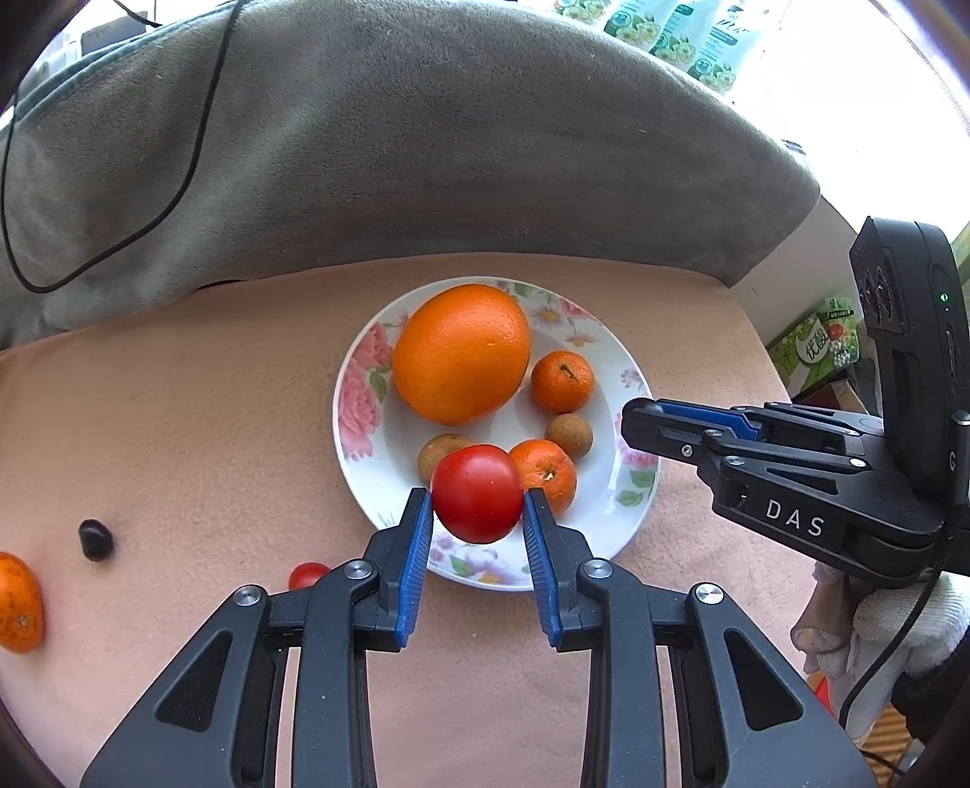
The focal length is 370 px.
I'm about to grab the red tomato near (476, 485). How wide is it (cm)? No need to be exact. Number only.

3

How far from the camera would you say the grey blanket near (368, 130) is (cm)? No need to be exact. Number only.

13

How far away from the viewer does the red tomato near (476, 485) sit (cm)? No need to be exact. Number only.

11

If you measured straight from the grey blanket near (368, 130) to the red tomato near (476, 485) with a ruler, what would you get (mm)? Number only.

162

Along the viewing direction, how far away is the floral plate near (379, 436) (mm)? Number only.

179

